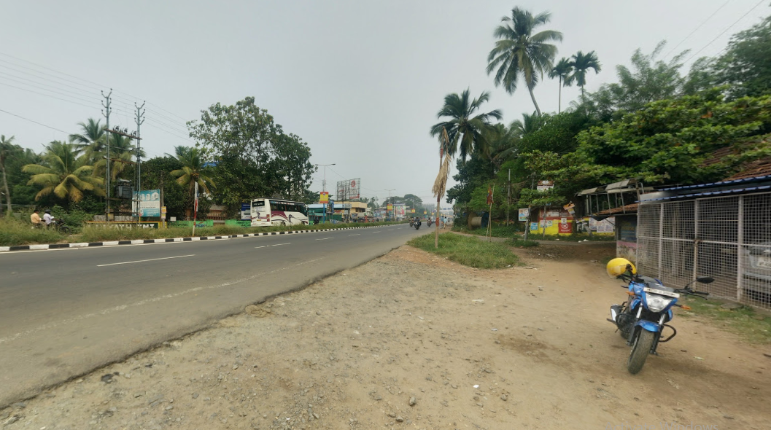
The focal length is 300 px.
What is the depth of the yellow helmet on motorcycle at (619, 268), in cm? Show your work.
Opposite edges: (606, 270), (635, 266)
Physical span ≈ 33.6 cm
Apparent span = √((635 − 606)² + (270 − 266)²) = 29 px
Depth = focal length × physical span ÷ apparent span = 300 × 33.6 ÷ 29 = 347.6 cm
